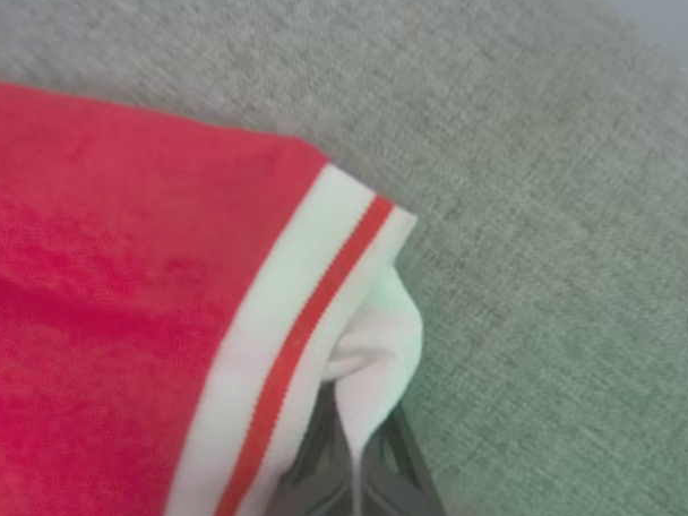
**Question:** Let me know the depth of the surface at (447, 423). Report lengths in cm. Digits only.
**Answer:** 10.5

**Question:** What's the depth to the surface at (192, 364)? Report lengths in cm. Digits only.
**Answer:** 9.5

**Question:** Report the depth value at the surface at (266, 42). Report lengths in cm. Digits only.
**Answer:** 11.4

